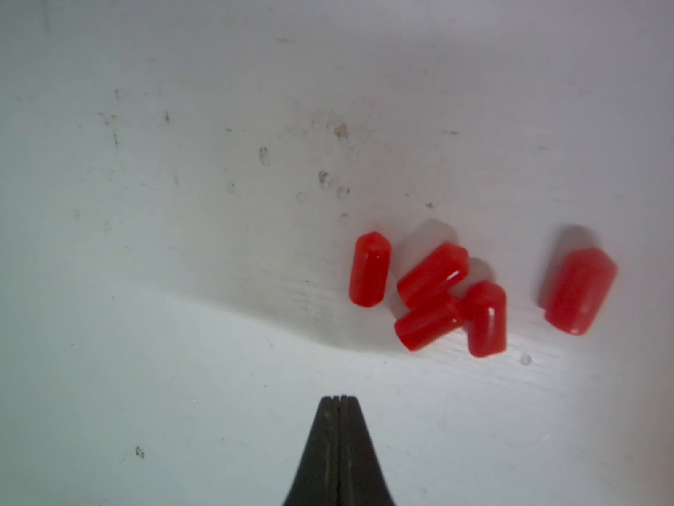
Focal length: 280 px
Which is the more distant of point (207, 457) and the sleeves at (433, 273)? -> Of point (207, 457) and the sleeves at (433, 273), the one farther from the camera is point (207, 457).
